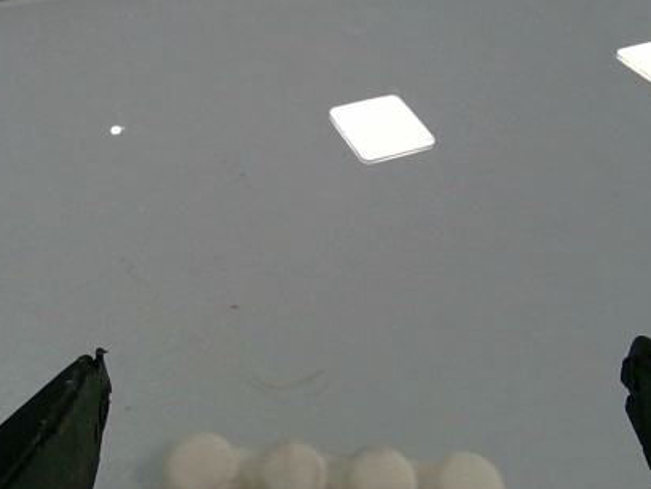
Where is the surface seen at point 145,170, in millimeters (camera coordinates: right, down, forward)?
(-108, -44, 375)

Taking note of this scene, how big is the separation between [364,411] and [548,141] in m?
0.249

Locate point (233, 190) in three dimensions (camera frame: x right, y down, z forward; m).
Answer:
(-0.054, -0.031, 0.370)

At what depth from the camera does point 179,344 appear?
0.294 metres

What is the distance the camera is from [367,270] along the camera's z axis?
337mm

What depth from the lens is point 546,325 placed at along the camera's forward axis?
1.064 ft

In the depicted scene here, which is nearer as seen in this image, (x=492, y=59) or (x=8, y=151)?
(x=8, y=151)

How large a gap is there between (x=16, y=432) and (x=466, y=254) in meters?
0.297

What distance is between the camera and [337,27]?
0.517 metres

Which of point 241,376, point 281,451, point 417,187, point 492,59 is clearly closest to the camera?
point 281,451

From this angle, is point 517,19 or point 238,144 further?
point 517,19

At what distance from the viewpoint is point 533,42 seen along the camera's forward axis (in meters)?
0.534

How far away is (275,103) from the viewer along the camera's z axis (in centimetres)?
43.6

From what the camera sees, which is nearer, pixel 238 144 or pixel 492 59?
pixel 238 144

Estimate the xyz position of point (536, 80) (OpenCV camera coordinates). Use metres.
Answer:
(0.162, -0.126, 0.490)

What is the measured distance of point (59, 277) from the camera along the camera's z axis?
314 millimetres

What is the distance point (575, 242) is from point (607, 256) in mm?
18

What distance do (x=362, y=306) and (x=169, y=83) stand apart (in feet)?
0.746

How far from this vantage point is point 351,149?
1.332 ft

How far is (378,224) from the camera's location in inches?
14.25

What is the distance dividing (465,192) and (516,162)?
0.052m

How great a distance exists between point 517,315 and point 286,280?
0.385 ft

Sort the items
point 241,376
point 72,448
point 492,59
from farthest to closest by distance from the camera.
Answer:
point 492,59, point 241,376, point 72,448
